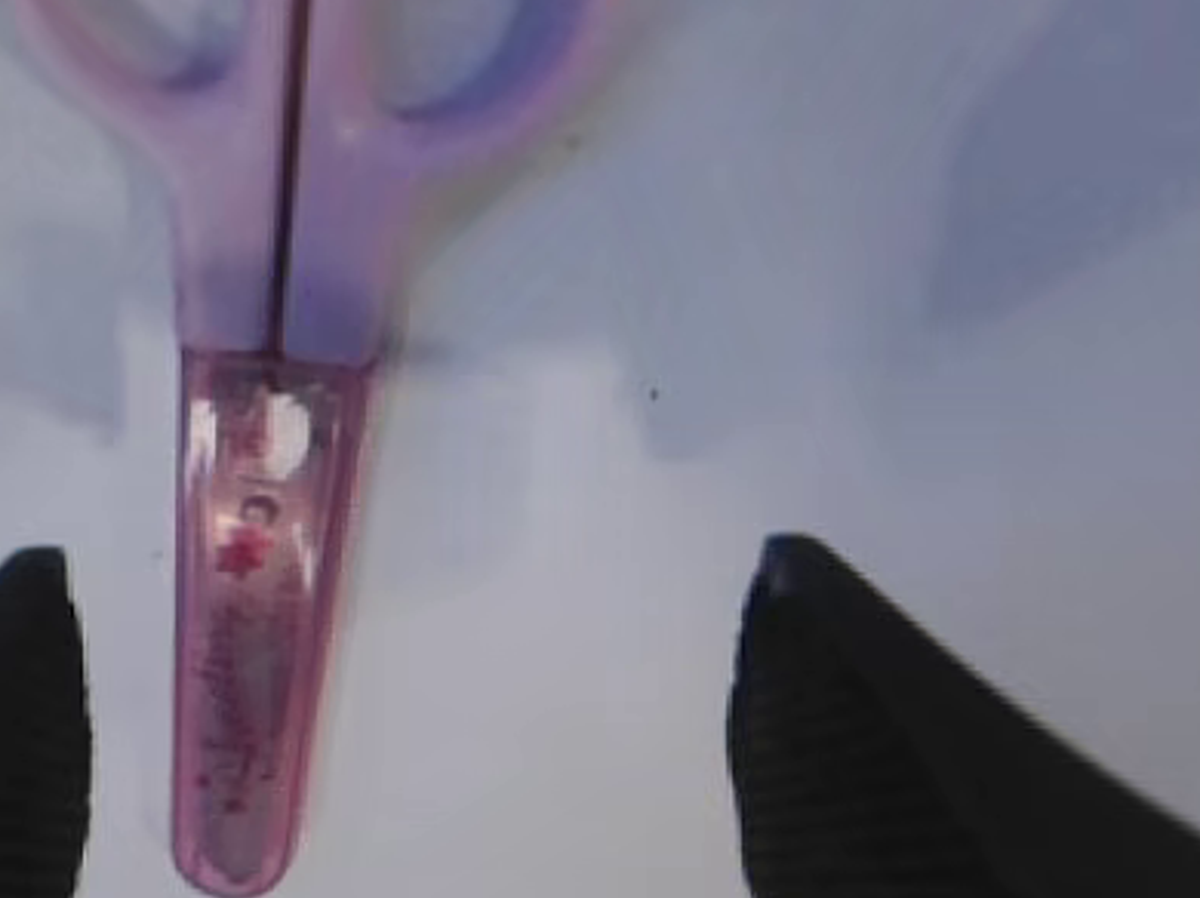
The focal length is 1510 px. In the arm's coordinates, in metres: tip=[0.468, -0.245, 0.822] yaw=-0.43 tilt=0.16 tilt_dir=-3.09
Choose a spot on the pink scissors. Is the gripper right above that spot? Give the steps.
Pink scissors: at (284, 247)
Where the gripper would land: (440, 375)
Error right in the image ≈ -0.015 m
Error up in the image ≈ 0.015 m
Image right, in the arm's axes = (cos(yaw), sin(yaw)) = (cos(-0.43), sin(-0.43)) = (0.909, -0.417)
Image up, in the arm's axes = (-sin(yaw), cos(yaw)) = (0.417, 0.909)
Move = error right × image right + error up × image up = -0.015 × (0.909, -0.417) + 0.015 × (0.417, 0.909) = (-0.007, 0.020) m
Goal = tip + move = (0.468, -0.245) + (-0.007, 0.020) = (0.461, -0.225) m
Length of the move = √((-0.007)² + 0.020²) = 0.021 m
Lined up (within 0.02 m)? 0.021 ≥ 0.02, so no
